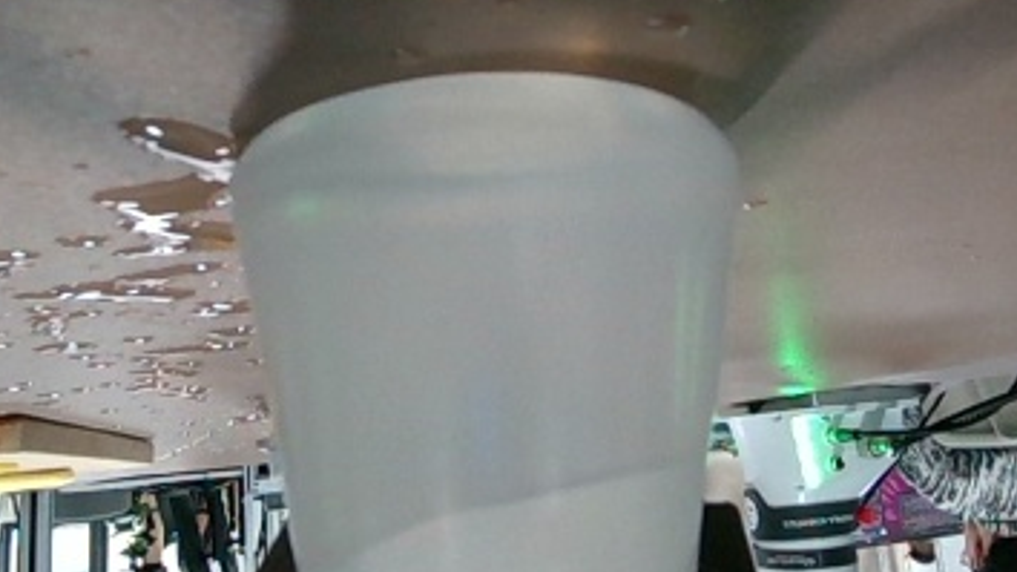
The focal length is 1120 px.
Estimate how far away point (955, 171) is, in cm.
20.7
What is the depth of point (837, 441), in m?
1.206
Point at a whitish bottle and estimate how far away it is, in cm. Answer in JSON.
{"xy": [495, 372], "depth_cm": 12.0}
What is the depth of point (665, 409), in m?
0.128
